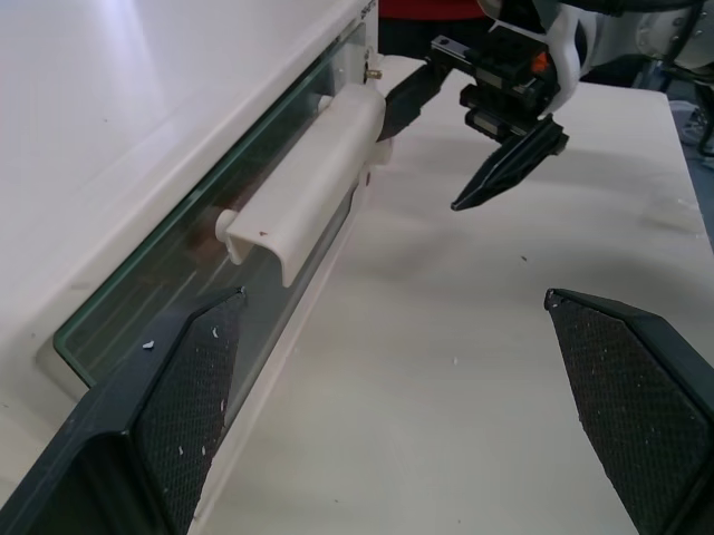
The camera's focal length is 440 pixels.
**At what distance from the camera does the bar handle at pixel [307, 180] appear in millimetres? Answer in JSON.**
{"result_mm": 182}

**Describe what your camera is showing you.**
A white appliance with a glass-panelled door and a pale handle sits on a white surface. My dark, textured gripper fingers frame the view at the lower left and right, and a second robot arm with black fingers reaches in from the upper right. A few small specks are scattered on the surface.

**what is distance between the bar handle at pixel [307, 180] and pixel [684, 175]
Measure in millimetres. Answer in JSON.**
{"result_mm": 458}

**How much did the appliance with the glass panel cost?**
I can't tell from the photo.

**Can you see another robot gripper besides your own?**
Yes, another black gripper is visible near the top right.

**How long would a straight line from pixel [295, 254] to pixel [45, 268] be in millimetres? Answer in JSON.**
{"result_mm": 79}

